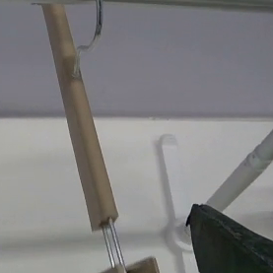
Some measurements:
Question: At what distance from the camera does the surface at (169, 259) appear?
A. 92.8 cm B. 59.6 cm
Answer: B

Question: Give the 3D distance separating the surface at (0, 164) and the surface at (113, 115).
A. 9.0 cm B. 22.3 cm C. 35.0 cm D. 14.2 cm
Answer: B

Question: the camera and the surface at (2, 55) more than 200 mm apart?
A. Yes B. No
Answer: A

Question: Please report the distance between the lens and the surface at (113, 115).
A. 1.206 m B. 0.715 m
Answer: B

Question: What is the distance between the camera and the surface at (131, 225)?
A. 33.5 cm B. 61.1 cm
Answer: B

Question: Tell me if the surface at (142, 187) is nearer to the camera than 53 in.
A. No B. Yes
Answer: B

